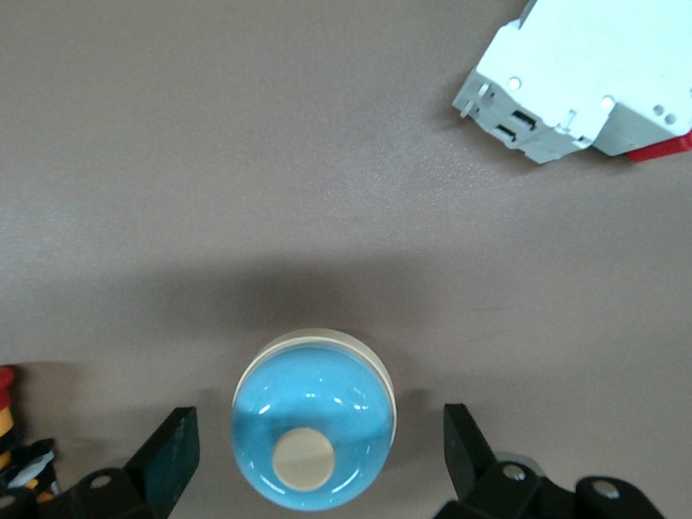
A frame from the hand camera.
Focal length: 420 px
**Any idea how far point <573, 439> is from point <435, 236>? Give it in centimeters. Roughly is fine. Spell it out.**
ten centimetres

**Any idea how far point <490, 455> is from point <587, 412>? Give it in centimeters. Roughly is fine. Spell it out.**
eight centimetres

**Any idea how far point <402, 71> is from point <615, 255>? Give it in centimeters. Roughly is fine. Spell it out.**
eleven centimetres

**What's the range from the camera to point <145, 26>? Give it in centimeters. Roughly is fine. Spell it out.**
sixteen centimetres

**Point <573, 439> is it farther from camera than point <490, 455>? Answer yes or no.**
yes

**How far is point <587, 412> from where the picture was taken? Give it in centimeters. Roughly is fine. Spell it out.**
seventeen centimetres

